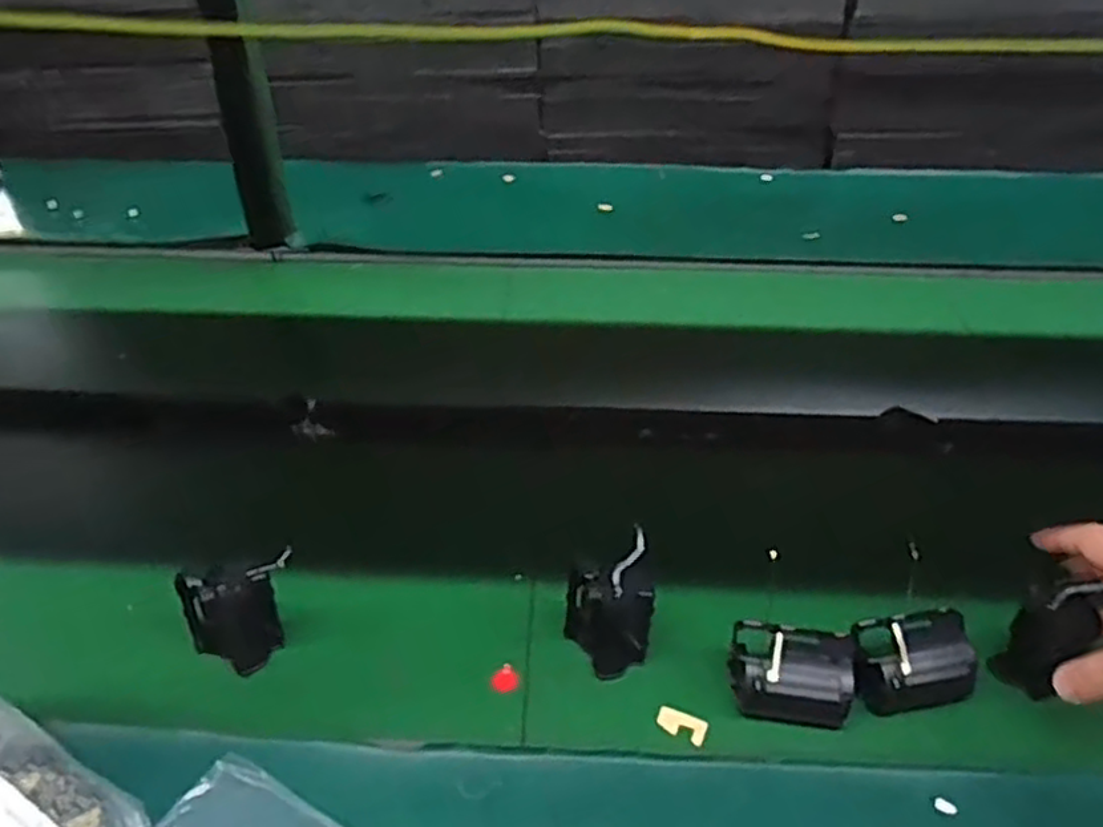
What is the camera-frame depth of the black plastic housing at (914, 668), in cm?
50.2
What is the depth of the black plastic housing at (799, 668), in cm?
49.7
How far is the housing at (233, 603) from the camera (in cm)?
52.3
